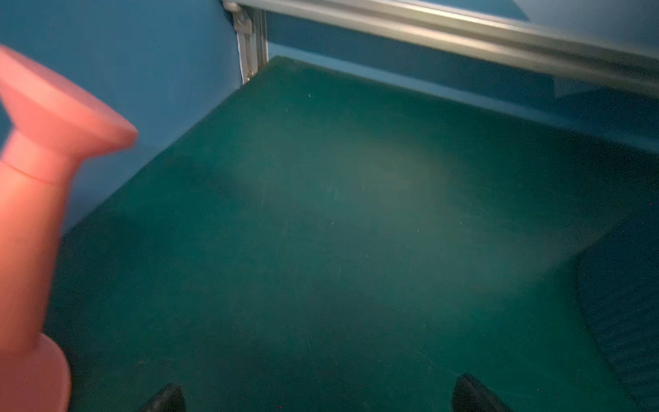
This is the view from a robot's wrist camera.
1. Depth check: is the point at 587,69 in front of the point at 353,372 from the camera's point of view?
no
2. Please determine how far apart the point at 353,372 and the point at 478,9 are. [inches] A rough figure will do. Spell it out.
fourteen inches
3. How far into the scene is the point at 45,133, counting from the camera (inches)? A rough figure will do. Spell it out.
three inches
